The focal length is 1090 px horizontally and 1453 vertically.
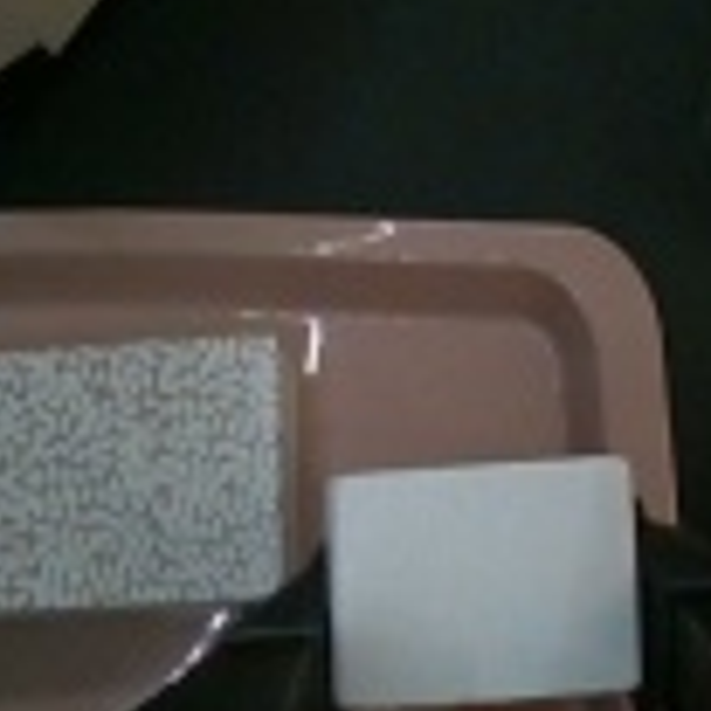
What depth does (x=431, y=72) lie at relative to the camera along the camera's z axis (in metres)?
0.225

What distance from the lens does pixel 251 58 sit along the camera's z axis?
0.758 ft

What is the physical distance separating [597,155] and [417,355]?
4.8 cm

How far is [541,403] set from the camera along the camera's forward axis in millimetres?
208

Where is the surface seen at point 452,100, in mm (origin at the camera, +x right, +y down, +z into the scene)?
(20, -39, 224)

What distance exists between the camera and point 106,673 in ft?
0.698

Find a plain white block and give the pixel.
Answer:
(486, 583)

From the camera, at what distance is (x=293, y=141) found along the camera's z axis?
0.227 m

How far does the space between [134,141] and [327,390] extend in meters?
0.059

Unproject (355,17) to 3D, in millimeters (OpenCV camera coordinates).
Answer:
(0, -53, 229)

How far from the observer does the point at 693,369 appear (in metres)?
0.209

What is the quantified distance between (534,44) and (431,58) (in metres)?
0.021

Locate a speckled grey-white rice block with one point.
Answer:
(106,472)

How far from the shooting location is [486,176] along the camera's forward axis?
221 millimetres

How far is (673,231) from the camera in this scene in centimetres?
21.3
